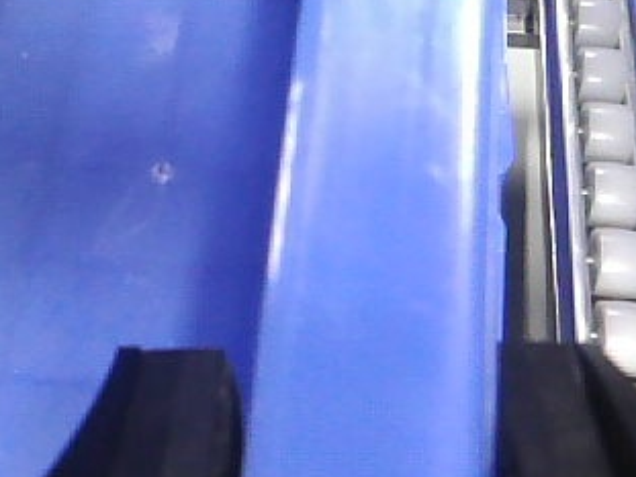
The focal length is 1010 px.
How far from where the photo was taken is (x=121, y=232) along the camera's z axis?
28.2cm

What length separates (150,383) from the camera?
10.5 centimetres

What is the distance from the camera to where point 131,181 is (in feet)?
0.944

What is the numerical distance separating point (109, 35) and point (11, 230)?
0.220ft

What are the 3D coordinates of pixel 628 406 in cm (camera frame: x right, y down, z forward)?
(3.0, 1.6, 9.8)

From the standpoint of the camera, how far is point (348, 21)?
0.110 meters

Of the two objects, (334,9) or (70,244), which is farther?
(70,244)

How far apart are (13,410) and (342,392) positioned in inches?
7.59

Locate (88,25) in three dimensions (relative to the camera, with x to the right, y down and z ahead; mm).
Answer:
(-71, -66, 308)

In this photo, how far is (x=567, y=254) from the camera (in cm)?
46.8

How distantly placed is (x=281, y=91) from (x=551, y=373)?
21.2 cm

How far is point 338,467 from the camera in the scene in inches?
3.57

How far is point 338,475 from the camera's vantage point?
9.0cm

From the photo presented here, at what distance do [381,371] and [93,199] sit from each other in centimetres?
20.5

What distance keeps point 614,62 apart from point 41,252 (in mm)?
356

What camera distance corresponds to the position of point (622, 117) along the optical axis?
1.668 feet

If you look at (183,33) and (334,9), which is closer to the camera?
(334,9)

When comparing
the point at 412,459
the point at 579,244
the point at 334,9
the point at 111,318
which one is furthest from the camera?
the point at 579,244

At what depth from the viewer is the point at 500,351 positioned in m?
0.107

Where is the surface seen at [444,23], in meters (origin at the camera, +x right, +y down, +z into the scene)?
(0.014, -0.024, 0.109)

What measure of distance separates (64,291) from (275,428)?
0.196 metres

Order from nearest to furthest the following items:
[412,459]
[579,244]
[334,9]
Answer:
[412,459] < [334,9] < [579,244]

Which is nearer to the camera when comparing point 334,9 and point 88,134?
point 334,9
